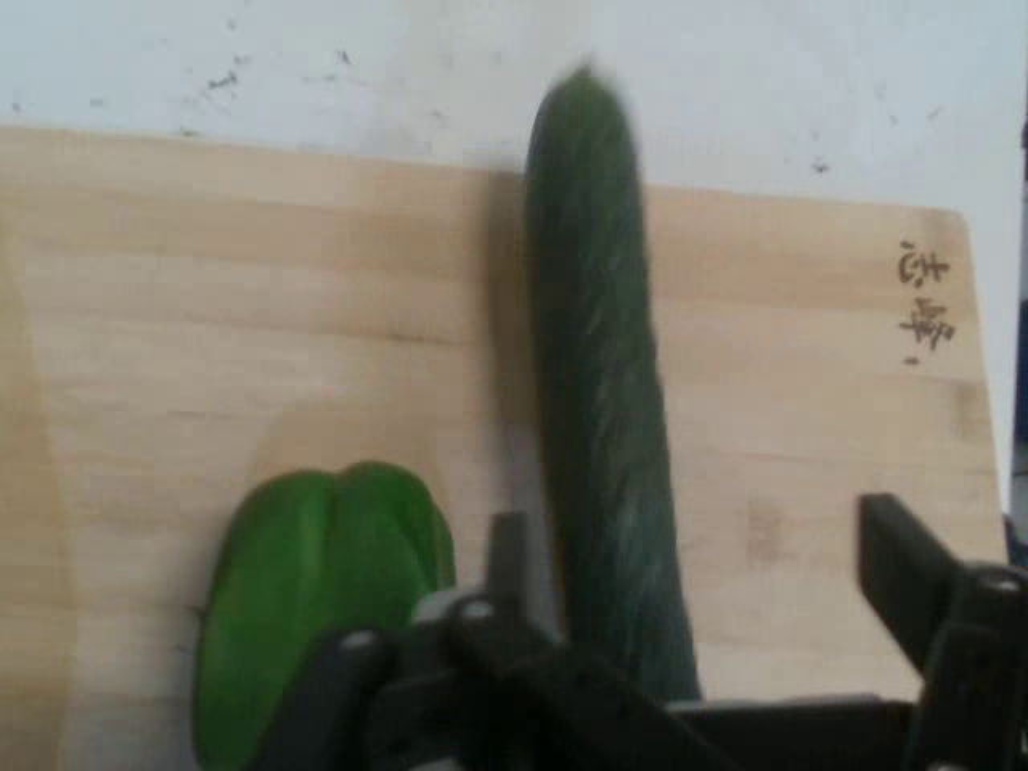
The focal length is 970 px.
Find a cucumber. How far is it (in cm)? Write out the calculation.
Pixel: (598, 381)
Edge pixels: (538, 395), (658, 381)
Apparent size = √((658 − 538)² + (395 − 381)²) = 121 px
True size ≈ 3.6 cm
Distance from the camera = focal length × true size ÷ apparent size = 970 × 3.6 ÷ 121 = 28.9 cm
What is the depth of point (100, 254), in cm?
32.7
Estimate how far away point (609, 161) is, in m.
0.308
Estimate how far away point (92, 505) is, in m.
0.301
